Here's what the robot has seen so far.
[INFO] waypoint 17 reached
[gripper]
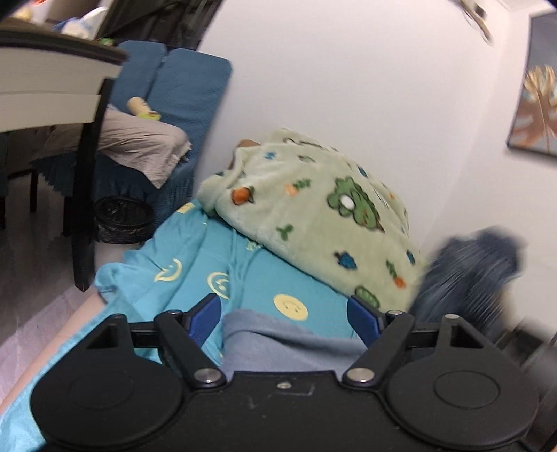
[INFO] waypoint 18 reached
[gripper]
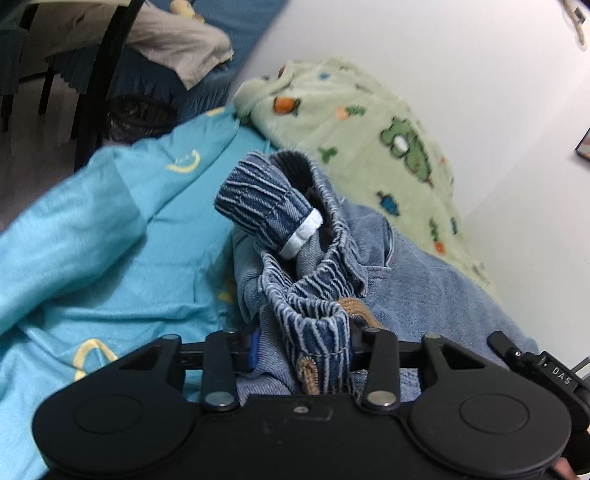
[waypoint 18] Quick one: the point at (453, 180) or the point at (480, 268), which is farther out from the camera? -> the point at (453, 180)
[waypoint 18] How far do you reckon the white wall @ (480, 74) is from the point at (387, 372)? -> 127.5 cm
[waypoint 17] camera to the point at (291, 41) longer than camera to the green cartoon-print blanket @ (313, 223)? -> yes
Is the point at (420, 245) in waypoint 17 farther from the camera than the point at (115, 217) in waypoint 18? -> yes
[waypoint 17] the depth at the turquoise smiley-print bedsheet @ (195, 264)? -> 44.3 cm
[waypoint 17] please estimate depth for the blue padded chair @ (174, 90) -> 92.7 cm
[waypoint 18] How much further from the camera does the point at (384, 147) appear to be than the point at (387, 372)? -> 47.9 cm
